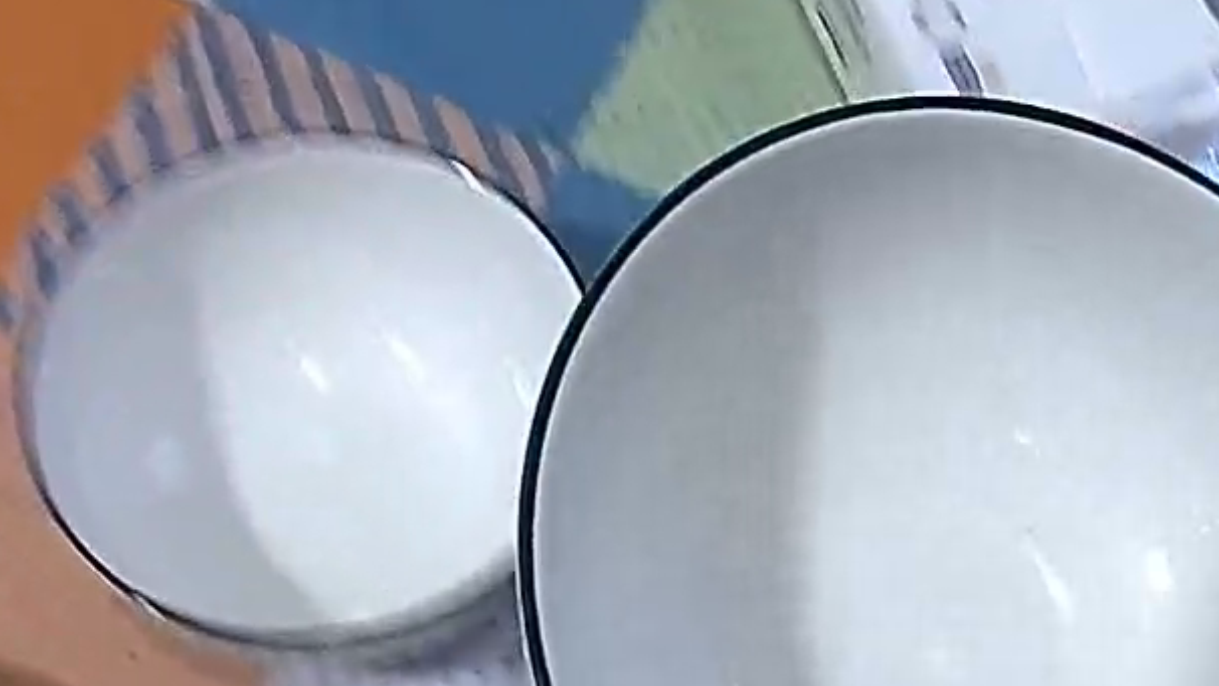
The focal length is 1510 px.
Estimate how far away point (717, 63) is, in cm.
42.5
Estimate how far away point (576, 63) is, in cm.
41.6
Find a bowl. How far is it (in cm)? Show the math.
Position in the image: (282, 377)
Edge pixels: (225, 638), (346, 139)
Apparent size = √((346 − 225)² + (638 − 139)²) = 513 px
True size ≈ 11.2 cm
Depth = focal length × true size / apparent size = 1510 × 11.2 / 513 = 33.0 cm
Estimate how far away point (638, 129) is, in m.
0.409
